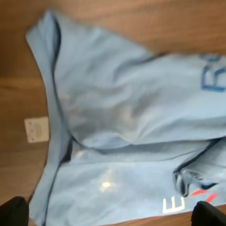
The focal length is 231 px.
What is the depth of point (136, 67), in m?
0.239
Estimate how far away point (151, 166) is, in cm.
28.5
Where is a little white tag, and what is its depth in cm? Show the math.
Pixel: (37, 130)
Opposite edges: (36, 118), (38, 142)
Apparent span = √((38 − 36)² + (142 − 118)²) = 24 px
True span ≈ 2.6 cm
Depth = focal length × true span ÷ apparent span = 231 × 2.6 ÷ 24 = 25.0 cm
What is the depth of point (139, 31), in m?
0.229
